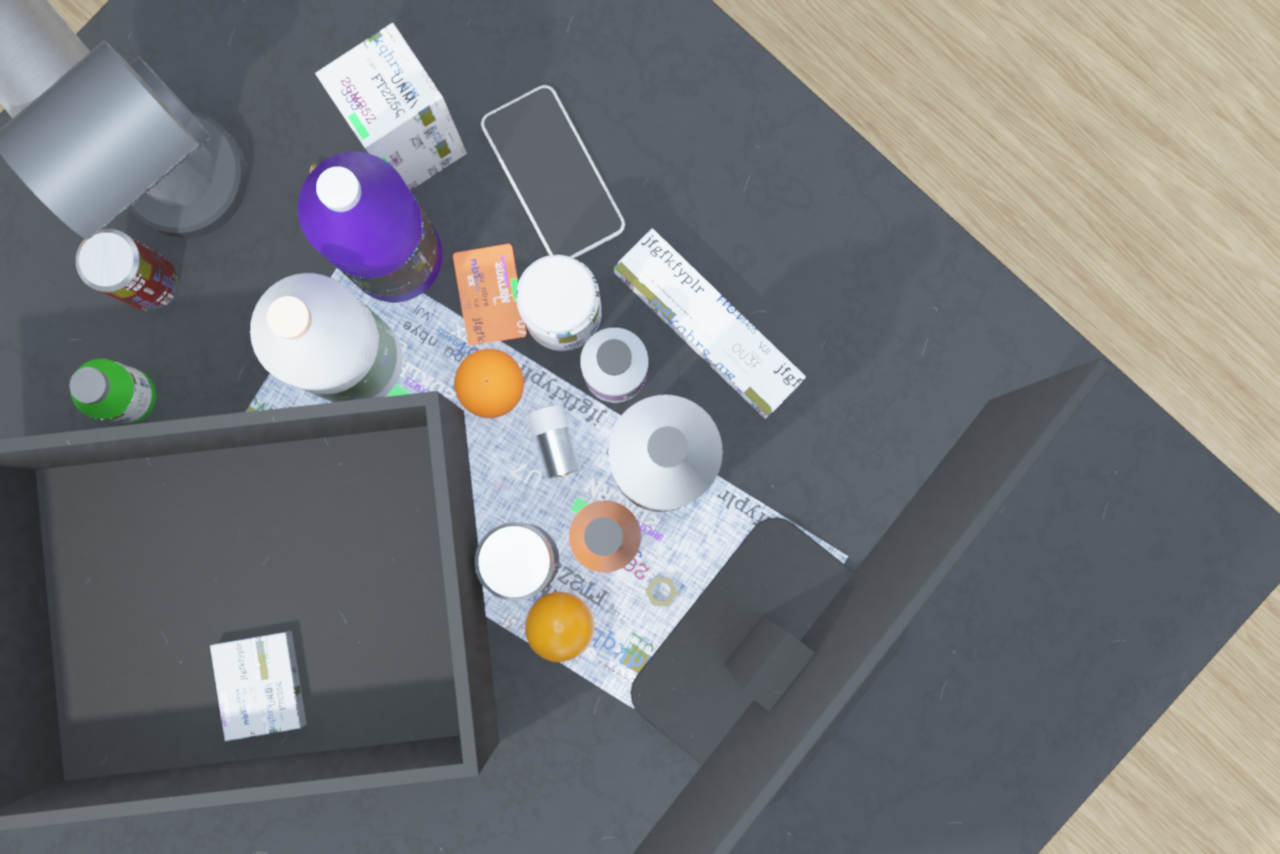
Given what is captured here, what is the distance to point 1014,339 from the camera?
160.1cm

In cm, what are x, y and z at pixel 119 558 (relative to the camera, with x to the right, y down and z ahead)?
(-46.8, 11.8, 158.0)

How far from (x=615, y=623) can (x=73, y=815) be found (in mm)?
489

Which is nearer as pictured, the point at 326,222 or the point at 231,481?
the point at 326,222

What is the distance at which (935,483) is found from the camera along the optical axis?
1387mm

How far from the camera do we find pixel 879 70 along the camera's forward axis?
2499 millimetres

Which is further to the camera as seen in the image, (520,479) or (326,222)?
(520,479)

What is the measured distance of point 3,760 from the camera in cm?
142.7

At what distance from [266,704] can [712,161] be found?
630 millimetres

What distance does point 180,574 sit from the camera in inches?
62.18

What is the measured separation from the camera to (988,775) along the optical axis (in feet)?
5.171

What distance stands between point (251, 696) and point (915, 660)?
0.591m

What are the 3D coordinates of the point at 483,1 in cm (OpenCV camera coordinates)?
(-14.4, -39.2, 161.8)

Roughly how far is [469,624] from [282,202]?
45.1 cm

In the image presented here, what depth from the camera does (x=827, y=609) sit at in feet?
4.691

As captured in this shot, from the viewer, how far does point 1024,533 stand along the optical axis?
1.590m

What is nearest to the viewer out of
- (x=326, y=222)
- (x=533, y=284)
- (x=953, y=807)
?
(x=326, y=222)

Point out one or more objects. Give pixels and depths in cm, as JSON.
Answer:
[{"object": "box", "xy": [708, 323], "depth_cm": 156.5}, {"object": "jar", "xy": [559, 302], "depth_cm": 146.8}]
